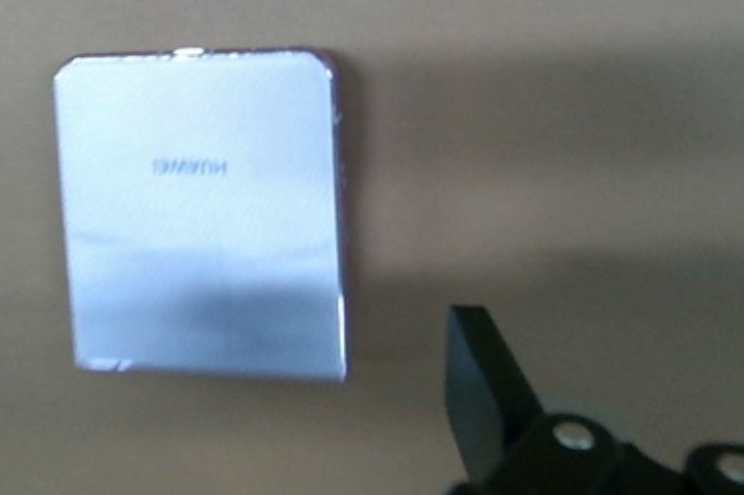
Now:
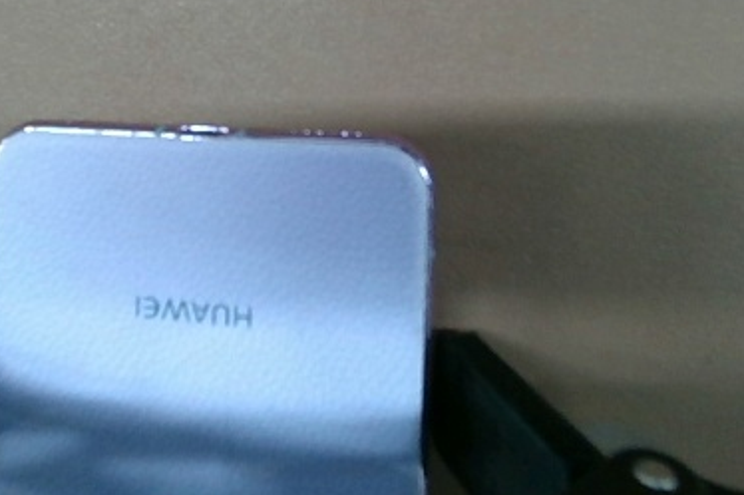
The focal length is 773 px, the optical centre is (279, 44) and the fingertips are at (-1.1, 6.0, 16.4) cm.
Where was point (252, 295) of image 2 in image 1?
[224, 154]
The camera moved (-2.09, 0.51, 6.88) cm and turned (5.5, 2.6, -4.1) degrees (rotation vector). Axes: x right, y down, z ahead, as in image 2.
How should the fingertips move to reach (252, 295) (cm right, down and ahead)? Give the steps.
Match in image 1: (224, 154)
Lens distortion: small
Without the rotation = (224, 154) rotated by (-5.5, -2.6, 4.1) degrees = (177, 226)
Disparity in x = 177 - 252 = -75 px
Pixels from centre = 177 - 279 = -102 px
Depth = (focal length * move right - pixels from centre * move ahead) / disparity = (773 * (-2.09) - (-102) * 6.88) / (-75) = (-1615.57 - (-701.76)) / (-75) = -913.81 / (-75) = 12.2 cm
Right of the camera = (x - centre x) * depth / focal length = (252 - 279) * 12.2 / 773 = -0.4 cm
Down from the camera = (y - centre y) * depth / focal length = (295 - 44) * 12.2 / 773 = 4.0 cm
Offset = (right, down, depth) - fingertips = (-0.4, 4.0, 12.2) - (-1.1, 6.0, 16.4) = (0.7, -2.0, -4.2) cm
Would the fingertips close on that exact spot? no
